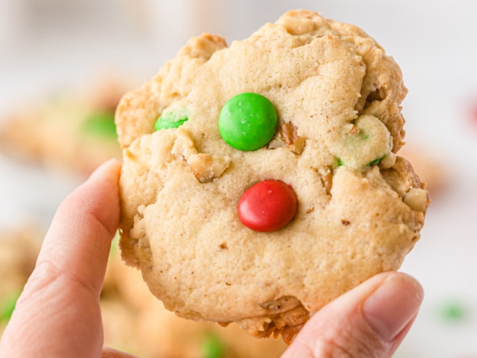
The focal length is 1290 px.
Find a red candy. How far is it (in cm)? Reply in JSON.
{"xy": [268, 205], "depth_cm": 28.1}
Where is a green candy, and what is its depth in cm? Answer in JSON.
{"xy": [248, 122], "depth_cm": 28.7}
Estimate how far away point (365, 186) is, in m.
0.283
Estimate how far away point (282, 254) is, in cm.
28.4
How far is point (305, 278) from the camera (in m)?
0.283
